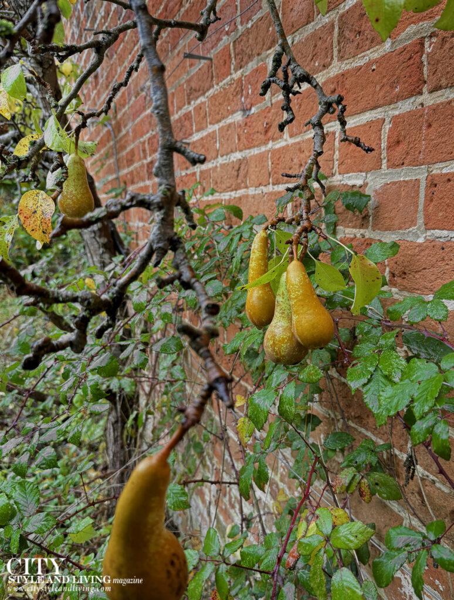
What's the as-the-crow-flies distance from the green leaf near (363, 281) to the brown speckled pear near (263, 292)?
about 0.12 meters
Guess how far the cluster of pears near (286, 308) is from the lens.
about 0.55 meters
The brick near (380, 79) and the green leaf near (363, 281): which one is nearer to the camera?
the green leaf
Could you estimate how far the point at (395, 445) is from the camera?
about 0.85 meters
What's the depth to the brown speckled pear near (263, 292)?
about 0.58 meters
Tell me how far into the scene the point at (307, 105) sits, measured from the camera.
about 0.99 meters
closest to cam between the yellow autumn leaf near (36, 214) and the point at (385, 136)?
the yellow autumn leaf near (36, 214)
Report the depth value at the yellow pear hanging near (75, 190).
about 0.69 meters
